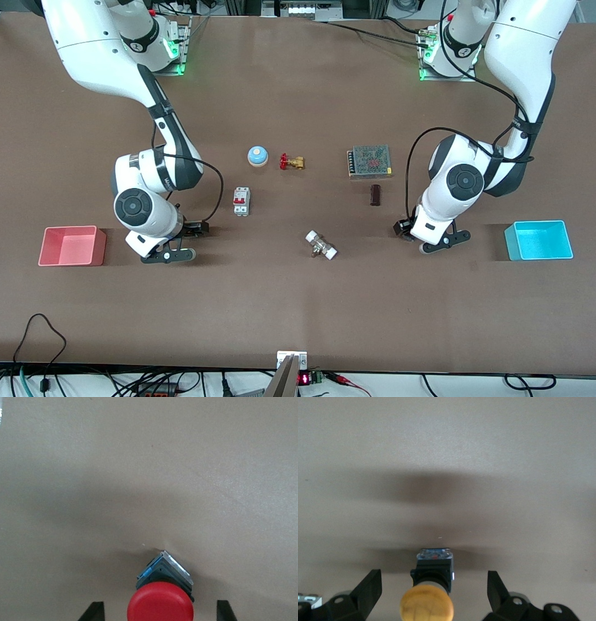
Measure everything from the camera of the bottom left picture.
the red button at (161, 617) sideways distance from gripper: Right by 0.2 centimetres.
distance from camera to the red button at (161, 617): 13.5 centimetres.
